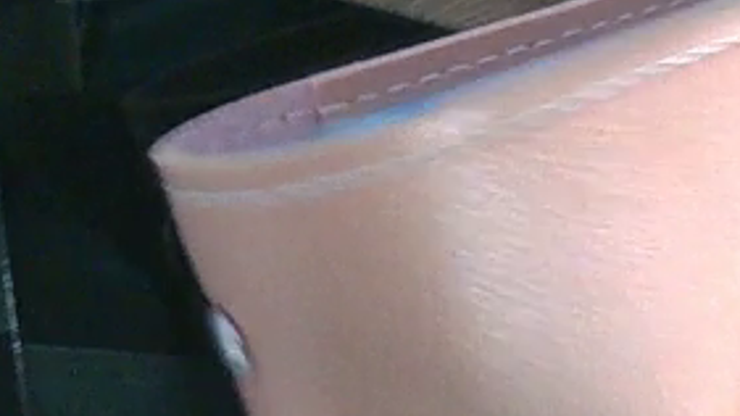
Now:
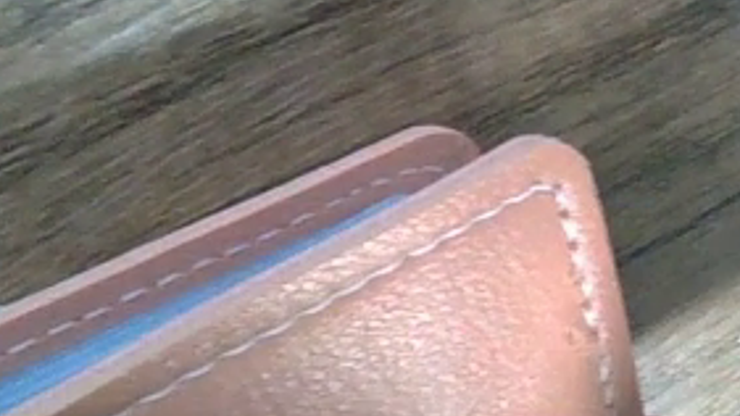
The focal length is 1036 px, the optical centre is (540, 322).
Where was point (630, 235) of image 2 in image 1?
out of view
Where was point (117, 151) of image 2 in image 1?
out of view
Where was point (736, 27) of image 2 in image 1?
out of view
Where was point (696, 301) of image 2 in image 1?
out of view
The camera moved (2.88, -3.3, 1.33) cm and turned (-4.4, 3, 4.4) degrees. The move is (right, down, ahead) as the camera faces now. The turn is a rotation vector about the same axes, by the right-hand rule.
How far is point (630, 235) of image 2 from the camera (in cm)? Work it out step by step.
Match in image 1: out of view, so can't triangulate
Estimated depth ≈ 11.3 cm
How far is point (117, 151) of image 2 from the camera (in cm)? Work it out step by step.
Match in image 1: out of view, so can't triangulate
Estimated depth ≈ 8.2 cm
